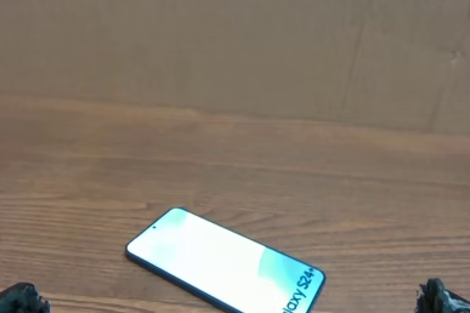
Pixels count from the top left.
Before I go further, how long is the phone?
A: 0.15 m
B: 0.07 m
A

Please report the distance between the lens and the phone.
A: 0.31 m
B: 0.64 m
A

